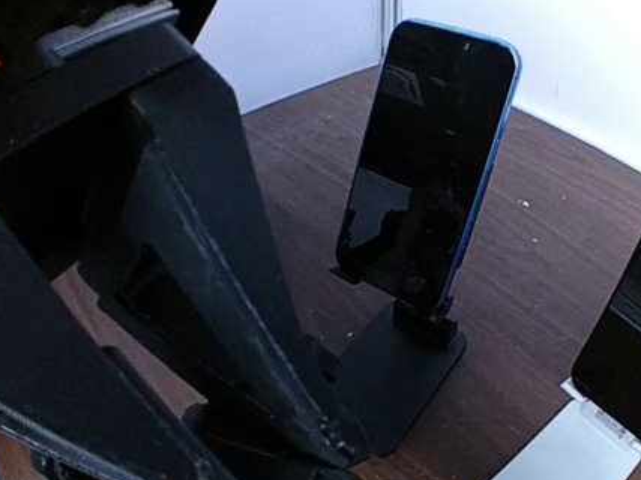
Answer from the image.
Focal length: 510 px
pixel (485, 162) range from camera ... 9.1 inches
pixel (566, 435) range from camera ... 11.4 inches
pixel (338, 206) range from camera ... 19.6 inches
